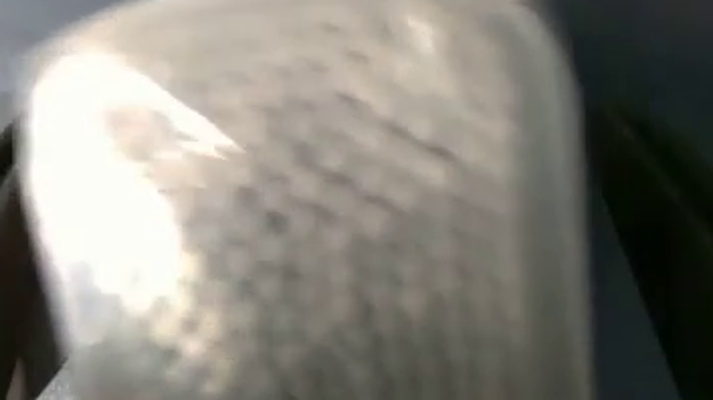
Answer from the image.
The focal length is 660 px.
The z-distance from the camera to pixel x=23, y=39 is 169 mm.
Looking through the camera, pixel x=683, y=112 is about 191 mm away.
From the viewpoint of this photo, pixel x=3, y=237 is 90 mm away.
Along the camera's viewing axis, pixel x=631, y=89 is 191 mm out.
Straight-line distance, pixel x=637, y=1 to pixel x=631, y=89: 27 mm.
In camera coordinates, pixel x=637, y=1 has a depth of 195 mm.
